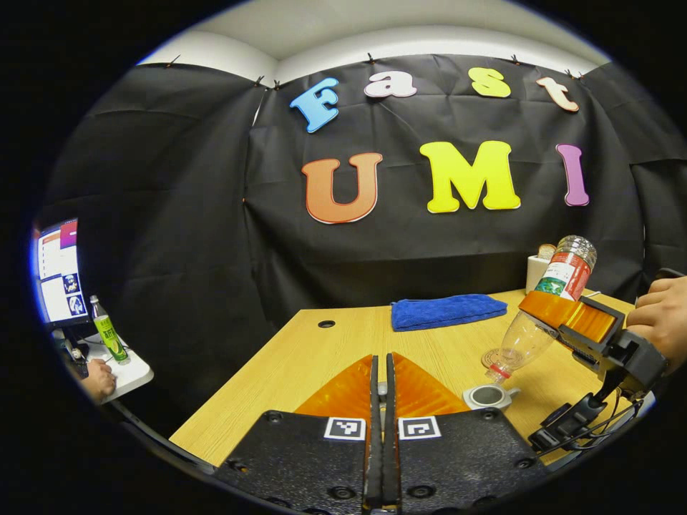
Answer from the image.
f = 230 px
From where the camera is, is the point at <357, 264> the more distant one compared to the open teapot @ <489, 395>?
yes
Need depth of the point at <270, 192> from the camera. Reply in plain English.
It's roughly 841 millimeters from the lens.
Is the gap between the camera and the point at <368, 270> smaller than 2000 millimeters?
yes
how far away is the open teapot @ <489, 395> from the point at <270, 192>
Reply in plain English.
About 939 millimeters.
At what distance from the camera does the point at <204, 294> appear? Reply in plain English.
It's about 677 millimeters away.
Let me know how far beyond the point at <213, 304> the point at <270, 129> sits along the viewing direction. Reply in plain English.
Something like 159 millimeters.
